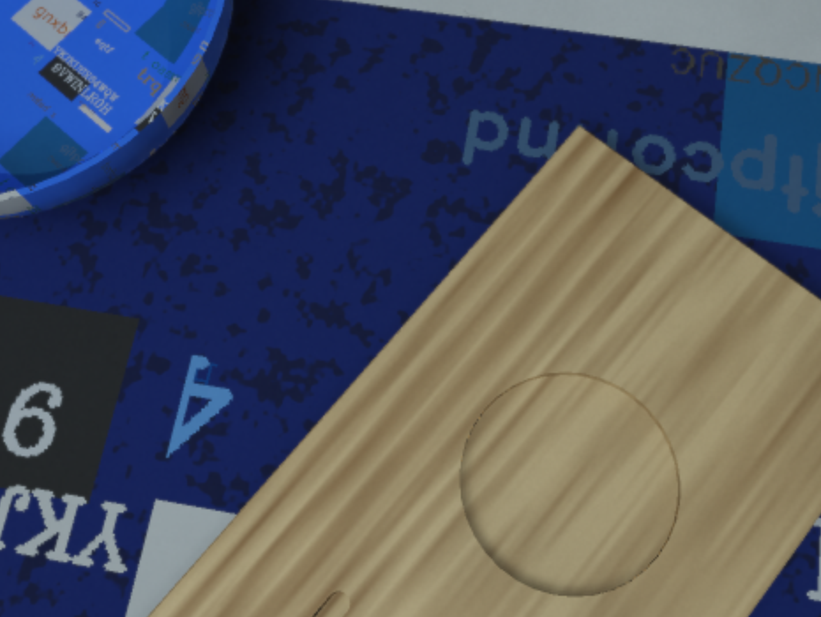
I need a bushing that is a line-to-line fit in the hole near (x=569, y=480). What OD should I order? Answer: ~5.1 centimetres.
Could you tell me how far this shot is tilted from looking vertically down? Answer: ~16°.
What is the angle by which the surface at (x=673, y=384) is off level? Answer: ~0°.
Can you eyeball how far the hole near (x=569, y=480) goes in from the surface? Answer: ~0.3 centimetres.
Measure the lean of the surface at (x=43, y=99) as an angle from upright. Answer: ~90°.
